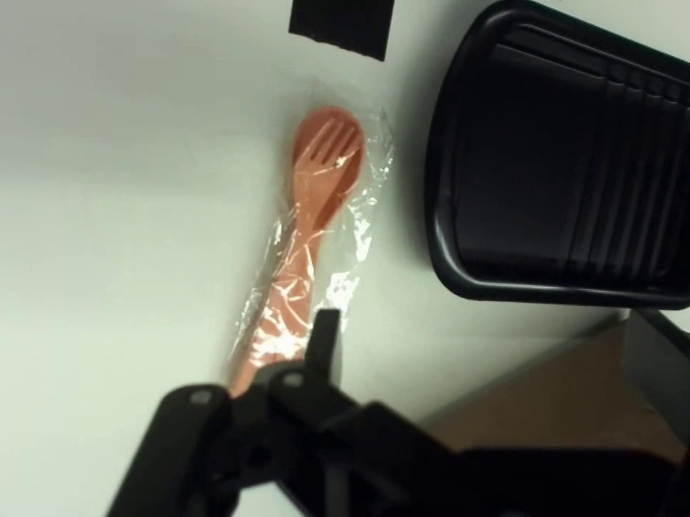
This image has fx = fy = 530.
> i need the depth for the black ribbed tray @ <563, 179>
around 318 mm
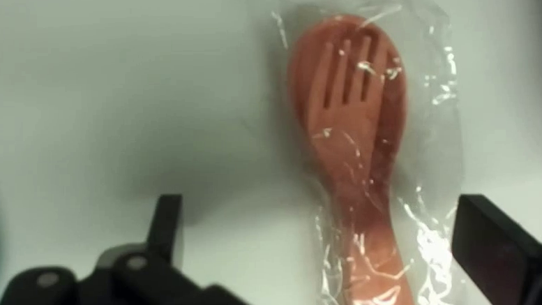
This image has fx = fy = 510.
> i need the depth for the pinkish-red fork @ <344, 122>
around 169 mm
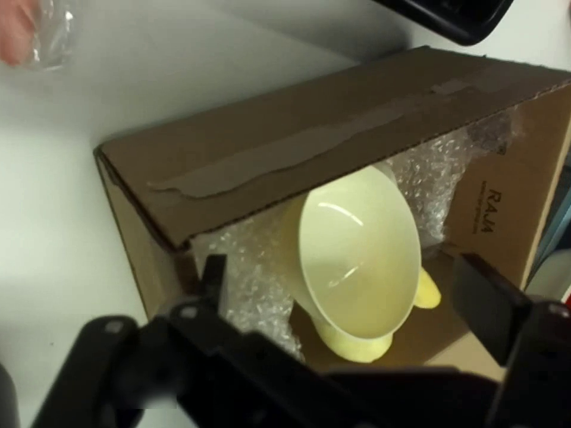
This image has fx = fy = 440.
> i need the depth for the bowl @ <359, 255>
around 245 mm
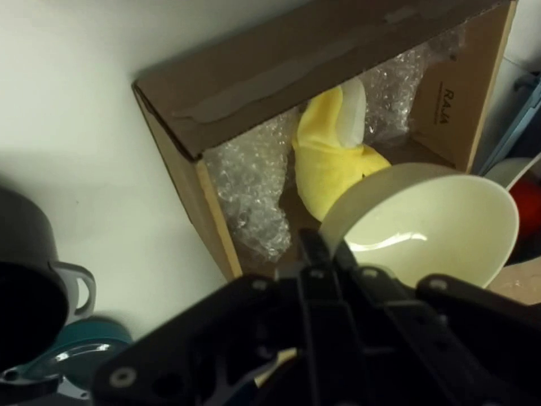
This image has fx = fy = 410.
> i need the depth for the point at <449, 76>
around 327 mm
